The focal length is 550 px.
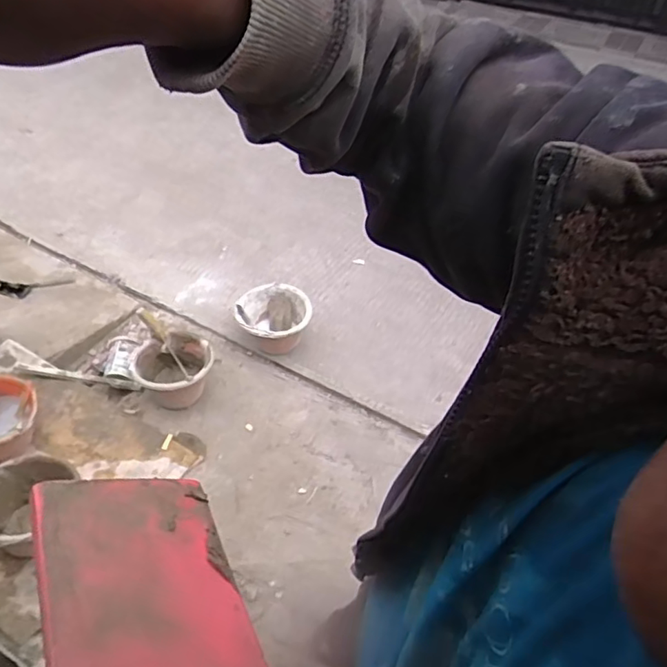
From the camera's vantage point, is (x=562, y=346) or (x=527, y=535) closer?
(x=562, y=346)

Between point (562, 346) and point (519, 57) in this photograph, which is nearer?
point (562, 346)

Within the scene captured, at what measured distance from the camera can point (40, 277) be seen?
1.980 meters

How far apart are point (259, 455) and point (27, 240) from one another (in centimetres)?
131.4

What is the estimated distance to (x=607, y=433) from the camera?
0.220 metres

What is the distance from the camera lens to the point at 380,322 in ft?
5.905

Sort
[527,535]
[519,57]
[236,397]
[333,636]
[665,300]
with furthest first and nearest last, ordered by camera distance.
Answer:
[236,397] → [333,636] → [519,57] → [527,535] → [665,300]

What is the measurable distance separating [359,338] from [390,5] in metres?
1.561

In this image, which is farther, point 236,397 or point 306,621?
point 236,397

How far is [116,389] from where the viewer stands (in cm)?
168.6

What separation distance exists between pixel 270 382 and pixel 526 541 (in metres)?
1.496

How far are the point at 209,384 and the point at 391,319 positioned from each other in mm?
610

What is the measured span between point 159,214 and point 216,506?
1.189m

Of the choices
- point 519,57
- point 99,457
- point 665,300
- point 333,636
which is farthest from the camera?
point 99,457

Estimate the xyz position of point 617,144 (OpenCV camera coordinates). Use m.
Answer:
(0.132, -0.088, 0.257)

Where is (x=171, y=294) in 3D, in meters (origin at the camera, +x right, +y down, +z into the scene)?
(-0.568, -0.136, 1.934)

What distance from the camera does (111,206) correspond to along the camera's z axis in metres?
2.101

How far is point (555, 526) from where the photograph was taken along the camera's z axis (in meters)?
0.245

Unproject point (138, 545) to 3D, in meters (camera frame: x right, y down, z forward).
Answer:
(-0.097, 0.106, 0.275)

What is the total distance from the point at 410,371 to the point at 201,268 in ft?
2.770

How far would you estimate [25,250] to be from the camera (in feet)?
6.861

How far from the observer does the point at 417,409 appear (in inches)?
67.52

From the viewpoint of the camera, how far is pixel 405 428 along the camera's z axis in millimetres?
1655
